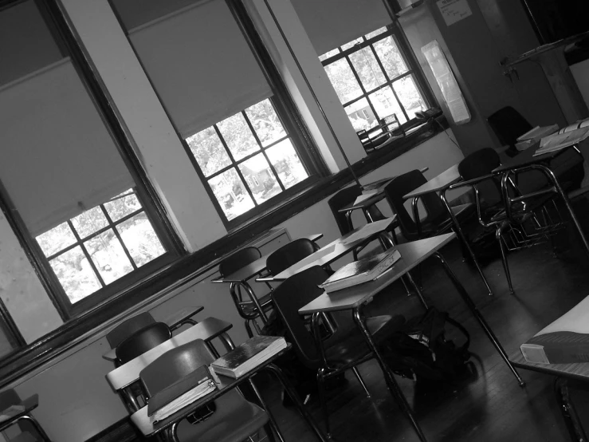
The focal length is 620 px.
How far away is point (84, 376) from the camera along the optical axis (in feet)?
16.8

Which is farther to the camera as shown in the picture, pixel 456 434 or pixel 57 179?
pixel 57 179

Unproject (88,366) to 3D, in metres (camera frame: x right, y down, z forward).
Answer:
(-1.71, 1.21, 5.15)

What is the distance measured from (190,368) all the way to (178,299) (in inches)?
101

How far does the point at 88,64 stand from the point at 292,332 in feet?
12.0

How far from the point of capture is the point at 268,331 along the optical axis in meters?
4.42

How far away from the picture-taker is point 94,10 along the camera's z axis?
5625 mm

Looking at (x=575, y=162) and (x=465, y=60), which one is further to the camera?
(x=465, y=60)

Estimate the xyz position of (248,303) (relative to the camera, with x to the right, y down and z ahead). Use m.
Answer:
(-0.38, 0.67, 5.06)

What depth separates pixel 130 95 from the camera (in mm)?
5672

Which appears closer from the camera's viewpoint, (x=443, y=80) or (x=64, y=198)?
(x=64, y=198)

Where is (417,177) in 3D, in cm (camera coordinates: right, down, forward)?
(102, -36, 512)

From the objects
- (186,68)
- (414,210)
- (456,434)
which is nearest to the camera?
(456,434)

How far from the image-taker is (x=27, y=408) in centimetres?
425

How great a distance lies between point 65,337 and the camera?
203 inches

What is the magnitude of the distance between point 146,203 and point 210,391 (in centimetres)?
359

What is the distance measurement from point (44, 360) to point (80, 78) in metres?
2.49

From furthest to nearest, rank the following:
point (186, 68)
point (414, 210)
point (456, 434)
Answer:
point (186, 68) → point (414, 210) → point (456, 434)

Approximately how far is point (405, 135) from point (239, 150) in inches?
75.1

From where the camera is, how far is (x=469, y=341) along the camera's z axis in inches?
134

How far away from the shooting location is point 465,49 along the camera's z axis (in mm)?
6398

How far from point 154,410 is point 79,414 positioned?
3068mm

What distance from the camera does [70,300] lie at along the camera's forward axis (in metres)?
5.41
